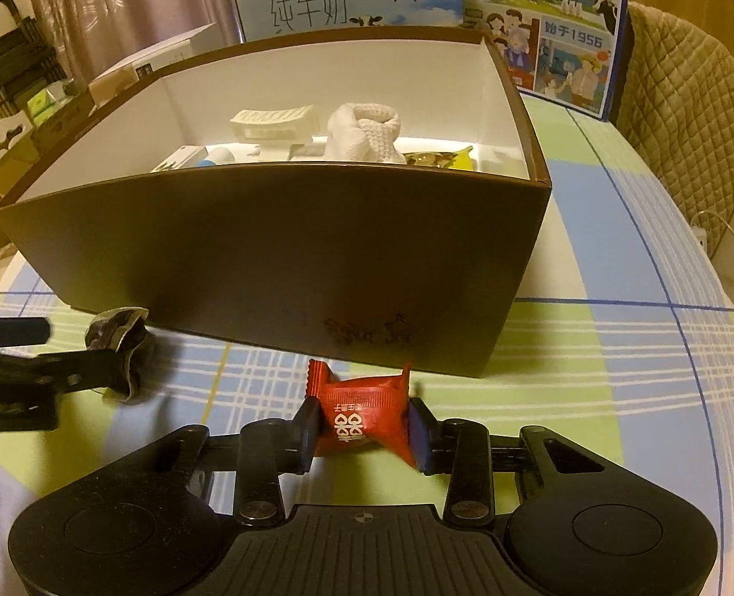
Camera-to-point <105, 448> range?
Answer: The camera is separated from point <105, 448> by 6.5 in.
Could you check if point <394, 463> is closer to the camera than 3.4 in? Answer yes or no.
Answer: no
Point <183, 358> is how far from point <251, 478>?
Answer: The real-world distance between point <251, 478> and point <183, 358> is approximately 6.4 in.
